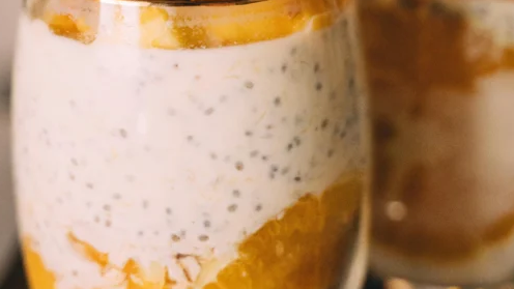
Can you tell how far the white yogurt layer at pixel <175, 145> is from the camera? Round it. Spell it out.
thirty-two centimetres

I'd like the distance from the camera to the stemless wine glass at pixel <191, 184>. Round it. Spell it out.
thirty-two centimetres

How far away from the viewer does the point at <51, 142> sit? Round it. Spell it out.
thirty-four centimetres

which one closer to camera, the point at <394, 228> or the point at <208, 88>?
the point at <208, 88>

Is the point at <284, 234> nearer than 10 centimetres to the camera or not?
no

